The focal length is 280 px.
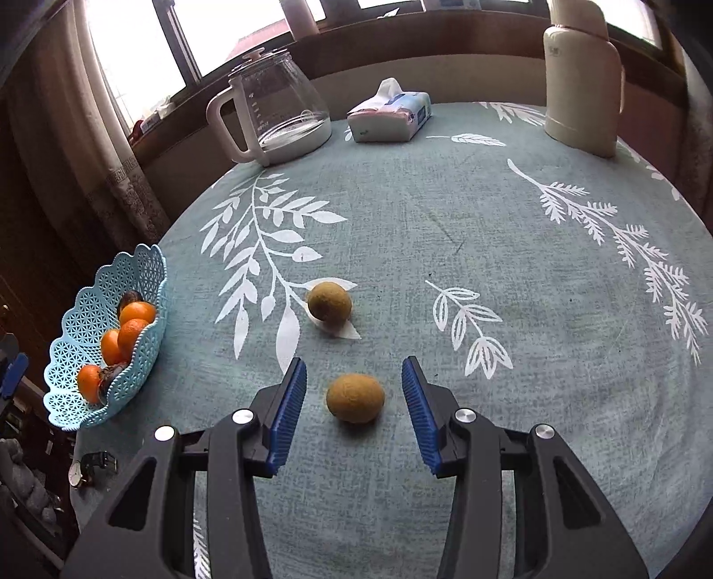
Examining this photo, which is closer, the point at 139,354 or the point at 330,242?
the point at 139,354

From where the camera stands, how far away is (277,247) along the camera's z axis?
248 mm

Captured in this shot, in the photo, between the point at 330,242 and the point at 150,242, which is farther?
the point at 150,242

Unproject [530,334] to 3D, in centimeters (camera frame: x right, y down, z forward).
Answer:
(10.2, 2.3, 13.4)

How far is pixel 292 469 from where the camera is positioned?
0.392ft

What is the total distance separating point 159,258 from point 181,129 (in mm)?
720

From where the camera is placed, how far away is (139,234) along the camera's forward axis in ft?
2.686

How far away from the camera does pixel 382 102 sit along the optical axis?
0.335 meters

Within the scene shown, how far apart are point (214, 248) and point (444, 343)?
264mm

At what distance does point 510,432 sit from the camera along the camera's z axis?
71mm

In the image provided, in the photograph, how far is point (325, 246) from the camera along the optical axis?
0.229m

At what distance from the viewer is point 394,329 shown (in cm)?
16.2

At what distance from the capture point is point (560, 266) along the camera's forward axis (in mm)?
152

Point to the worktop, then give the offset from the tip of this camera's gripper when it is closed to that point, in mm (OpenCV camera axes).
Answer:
(513,250), offset (114, -68, 44)

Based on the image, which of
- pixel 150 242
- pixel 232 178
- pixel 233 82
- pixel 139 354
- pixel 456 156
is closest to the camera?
pixel 139 354

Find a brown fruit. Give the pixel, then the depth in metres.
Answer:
[355,397], 0.121 metres

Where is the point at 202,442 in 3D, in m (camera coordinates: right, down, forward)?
(-0.048, 0.047, 0.067)

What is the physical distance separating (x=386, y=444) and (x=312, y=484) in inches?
1.70

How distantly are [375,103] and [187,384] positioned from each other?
16.42 inches
